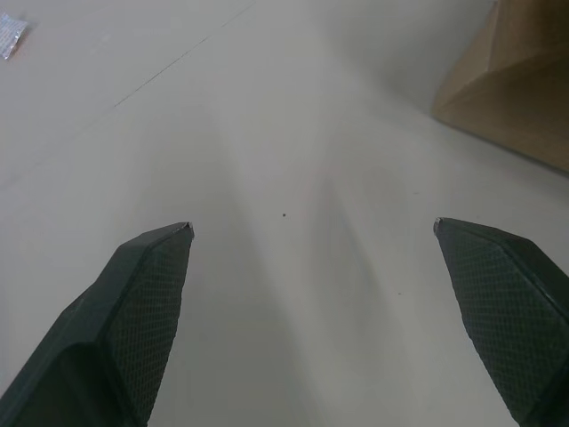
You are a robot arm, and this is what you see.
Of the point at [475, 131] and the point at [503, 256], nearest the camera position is the point at [503, 256].
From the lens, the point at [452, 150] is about 6 inches away.
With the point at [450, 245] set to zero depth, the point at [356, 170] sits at 3 inches.
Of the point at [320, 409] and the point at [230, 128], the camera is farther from the point at [230, 128].
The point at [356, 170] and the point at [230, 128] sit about 3 inches from each other.
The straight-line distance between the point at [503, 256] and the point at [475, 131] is 4 inches.
